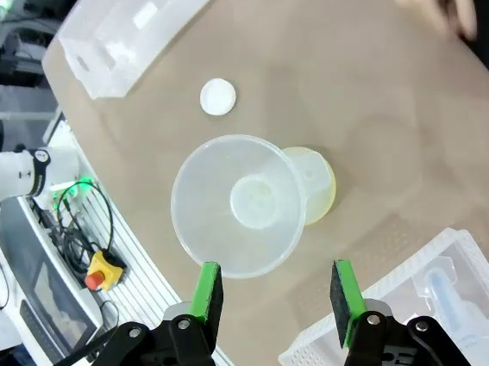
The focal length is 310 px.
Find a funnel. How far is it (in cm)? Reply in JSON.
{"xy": [247, 195], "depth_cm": 26.5}
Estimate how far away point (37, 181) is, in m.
0.618
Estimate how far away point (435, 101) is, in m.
0.346
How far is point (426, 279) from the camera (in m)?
0.377
